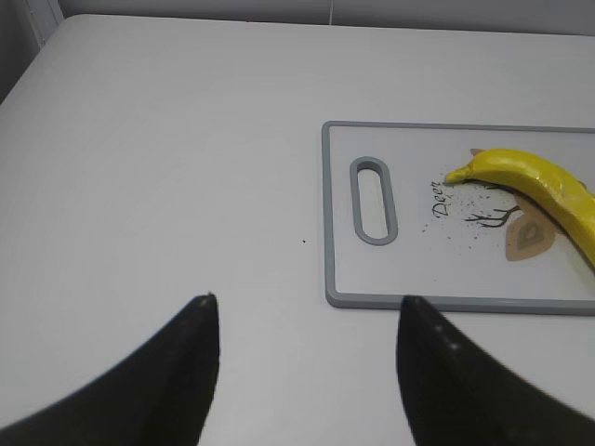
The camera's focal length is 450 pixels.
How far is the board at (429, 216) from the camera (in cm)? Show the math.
Actual size ≈ 21.3 cm
Opposite edges: (324, 214), (551, 220)
Size in the image = √((551 - 324)² + (220 - 214)²) = 227 px
Depth = focal length · actual size / size in the image = 450 · 21.3 / 227 = 42.2 cm
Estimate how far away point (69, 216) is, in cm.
42.4
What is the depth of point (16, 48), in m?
0.618
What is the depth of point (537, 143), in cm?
50.1
